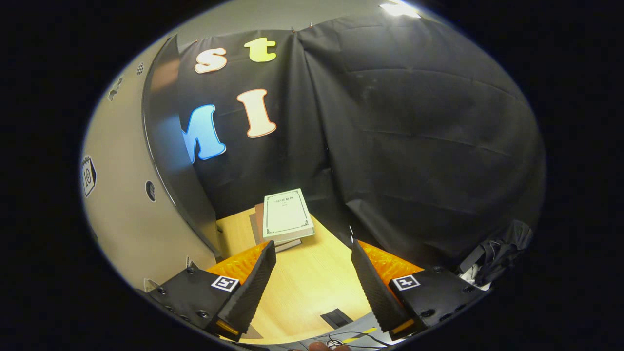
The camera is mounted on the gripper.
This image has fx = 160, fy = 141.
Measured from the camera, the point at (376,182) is 702 mm away.
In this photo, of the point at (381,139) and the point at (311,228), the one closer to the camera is the point at (311,228).
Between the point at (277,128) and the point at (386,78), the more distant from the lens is the point at (277,128).
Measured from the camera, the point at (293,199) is 573 mm away.
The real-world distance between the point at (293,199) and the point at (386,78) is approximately 703 mm.
